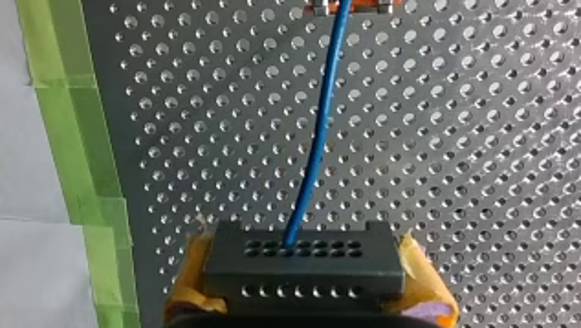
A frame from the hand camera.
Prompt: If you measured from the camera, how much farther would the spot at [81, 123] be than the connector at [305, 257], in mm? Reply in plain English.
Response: by 323 mm

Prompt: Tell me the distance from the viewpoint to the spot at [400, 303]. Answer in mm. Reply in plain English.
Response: I'd estimate 112 mm.

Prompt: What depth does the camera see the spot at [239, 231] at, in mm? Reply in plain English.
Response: Somewhere near 125 mm.

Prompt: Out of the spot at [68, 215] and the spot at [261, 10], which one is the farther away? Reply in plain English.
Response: The spot at [68, 215] sits farther back.

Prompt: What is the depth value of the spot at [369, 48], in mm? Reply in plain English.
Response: 396 mm, roughly.

